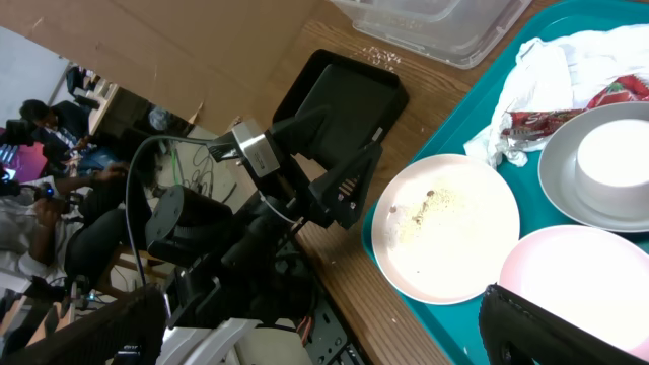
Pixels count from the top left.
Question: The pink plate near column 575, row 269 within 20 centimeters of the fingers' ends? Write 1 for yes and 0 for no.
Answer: 0

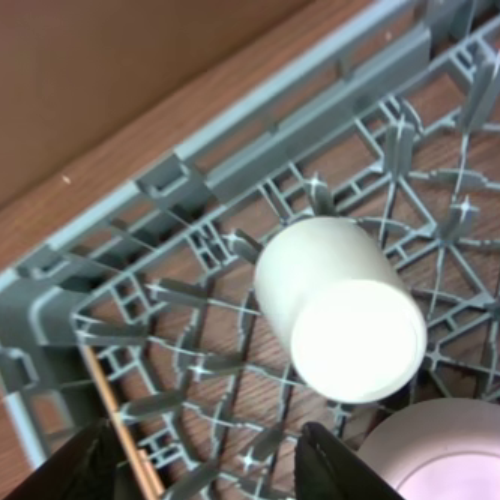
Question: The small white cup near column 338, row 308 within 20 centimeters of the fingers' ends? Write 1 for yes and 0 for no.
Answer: 1

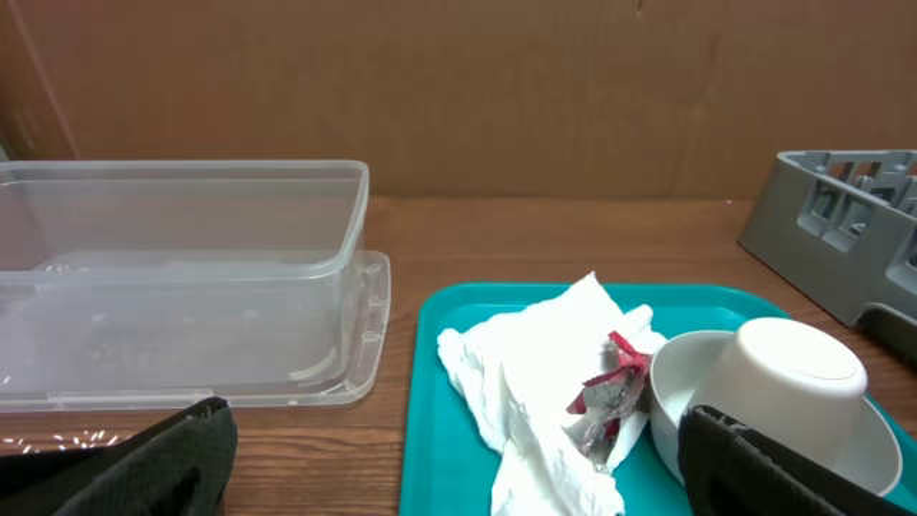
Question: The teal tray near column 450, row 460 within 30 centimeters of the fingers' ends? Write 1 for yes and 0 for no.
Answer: 1

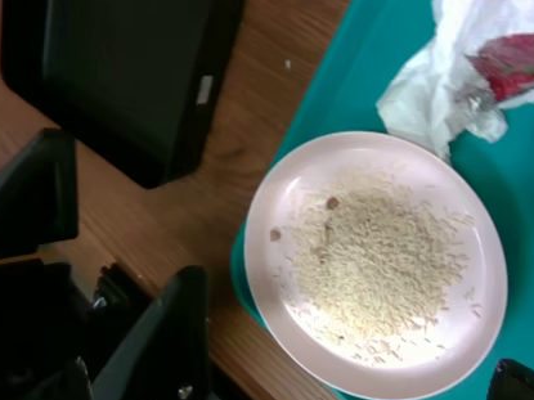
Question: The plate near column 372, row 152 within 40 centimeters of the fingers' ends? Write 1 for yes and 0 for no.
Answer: 1

